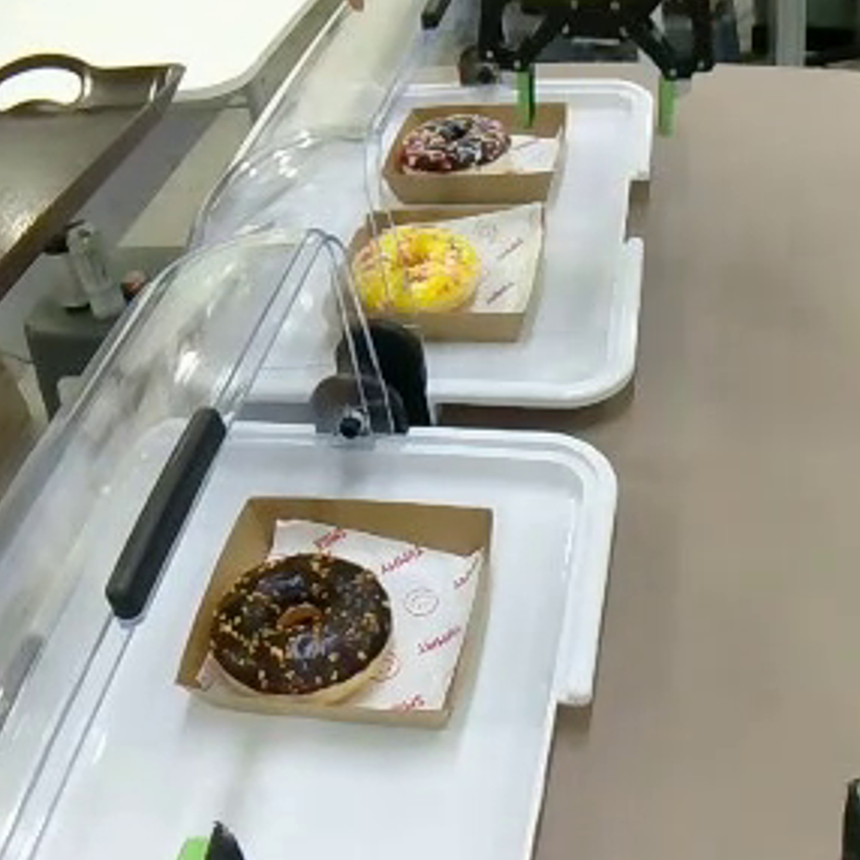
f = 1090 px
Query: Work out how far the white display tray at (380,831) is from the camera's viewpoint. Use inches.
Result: roughly 19.0 in
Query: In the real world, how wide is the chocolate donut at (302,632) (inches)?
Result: roughly 3.6 in
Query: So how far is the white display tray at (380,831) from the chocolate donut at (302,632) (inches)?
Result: roughly 4.5 in
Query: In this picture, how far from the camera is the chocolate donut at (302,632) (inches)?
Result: roughly 21.5 in
